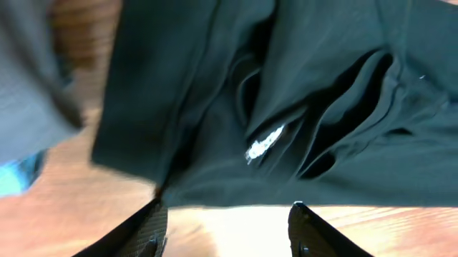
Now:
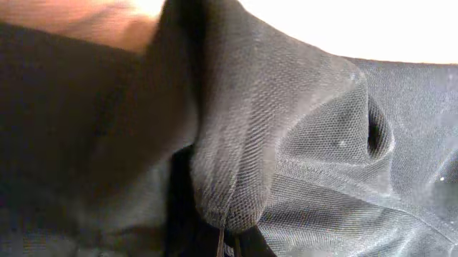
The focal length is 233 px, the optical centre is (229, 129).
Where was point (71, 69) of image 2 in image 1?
out of view
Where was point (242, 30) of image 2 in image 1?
out of view
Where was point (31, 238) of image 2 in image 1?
[155, 73]
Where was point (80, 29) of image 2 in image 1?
out of view
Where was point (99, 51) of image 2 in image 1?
out of view
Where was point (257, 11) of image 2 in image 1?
out of view
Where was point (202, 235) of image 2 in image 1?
on the gripper
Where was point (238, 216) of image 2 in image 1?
on the gripper
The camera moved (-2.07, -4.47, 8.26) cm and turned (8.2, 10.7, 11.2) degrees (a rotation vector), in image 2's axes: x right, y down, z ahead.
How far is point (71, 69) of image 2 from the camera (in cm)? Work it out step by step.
Same point in image 1: out of view, so can't triangulate
Depth ≈ 7.9 cm
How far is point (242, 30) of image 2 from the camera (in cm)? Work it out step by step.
Same point in image 1: out of view, so can't triangulate
Depth ≈ 8.2 cm
